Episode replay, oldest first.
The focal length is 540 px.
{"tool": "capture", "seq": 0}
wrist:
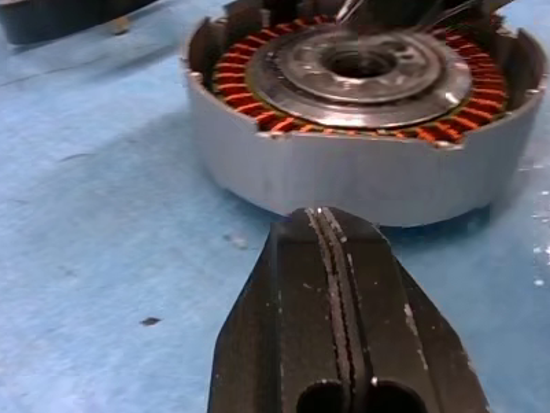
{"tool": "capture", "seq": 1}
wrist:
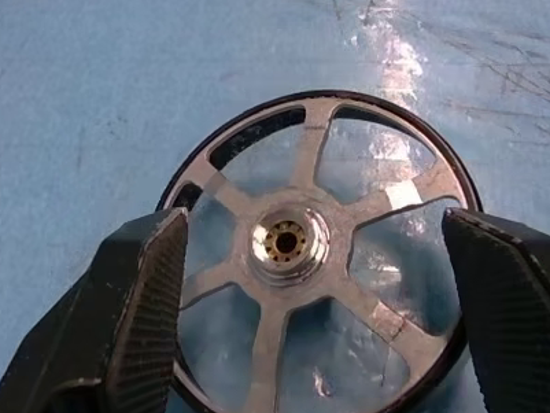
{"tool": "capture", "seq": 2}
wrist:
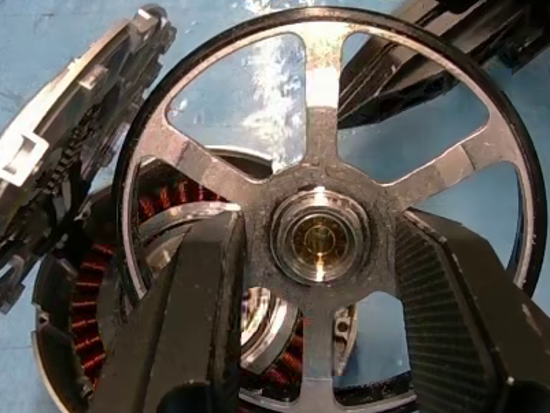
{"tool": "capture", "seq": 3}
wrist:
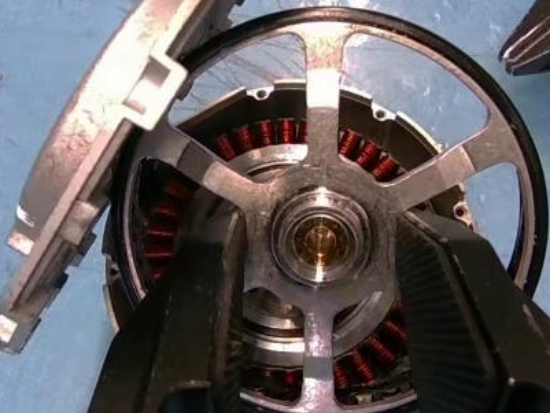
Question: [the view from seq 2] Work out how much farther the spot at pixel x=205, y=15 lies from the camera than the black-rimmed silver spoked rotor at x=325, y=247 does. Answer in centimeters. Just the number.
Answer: 15.1

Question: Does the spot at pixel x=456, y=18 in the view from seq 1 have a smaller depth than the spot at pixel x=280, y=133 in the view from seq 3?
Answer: No.

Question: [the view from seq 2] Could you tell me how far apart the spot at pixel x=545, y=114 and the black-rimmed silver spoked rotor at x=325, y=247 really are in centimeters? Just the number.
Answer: 16.4

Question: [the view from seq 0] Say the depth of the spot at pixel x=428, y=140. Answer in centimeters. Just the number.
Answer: 12.2

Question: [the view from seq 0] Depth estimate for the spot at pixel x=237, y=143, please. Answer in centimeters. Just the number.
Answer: 12.5

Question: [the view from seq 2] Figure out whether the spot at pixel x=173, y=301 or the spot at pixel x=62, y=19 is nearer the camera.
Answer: spot at pixel x=173, y=301

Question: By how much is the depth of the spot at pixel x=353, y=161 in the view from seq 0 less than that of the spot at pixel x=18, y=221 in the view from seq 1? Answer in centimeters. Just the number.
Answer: 5.3

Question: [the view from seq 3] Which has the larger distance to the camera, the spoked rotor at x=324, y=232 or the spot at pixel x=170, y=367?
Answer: spoked rotor at x=324, y=232

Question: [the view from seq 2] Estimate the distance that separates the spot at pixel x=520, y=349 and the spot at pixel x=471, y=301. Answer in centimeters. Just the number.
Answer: 0.9

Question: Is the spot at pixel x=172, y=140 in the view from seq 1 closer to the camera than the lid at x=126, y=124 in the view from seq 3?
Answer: No.

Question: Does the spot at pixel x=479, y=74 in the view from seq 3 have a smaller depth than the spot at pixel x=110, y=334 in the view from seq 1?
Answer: No.

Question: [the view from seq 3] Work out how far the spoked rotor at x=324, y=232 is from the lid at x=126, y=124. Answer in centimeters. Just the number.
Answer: 4.3

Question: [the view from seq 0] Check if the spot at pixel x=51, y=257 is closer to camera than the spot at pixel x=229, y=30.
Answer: Yes.

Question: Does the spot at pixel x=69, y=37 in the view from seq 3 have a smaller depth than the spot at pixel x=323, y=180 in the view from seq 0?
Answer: No.

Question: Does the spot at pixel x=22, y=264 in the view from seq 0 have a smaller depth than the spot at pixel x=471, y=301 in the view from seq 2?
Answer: No.

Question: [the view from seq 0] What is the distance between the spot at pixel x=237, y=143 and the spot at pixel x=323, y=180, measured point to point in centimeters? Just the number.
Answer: 2.2

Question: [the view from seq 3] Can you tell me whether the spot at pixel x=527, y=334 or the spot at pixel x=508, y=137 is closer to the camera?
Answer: spot at pixel x=527, y=334

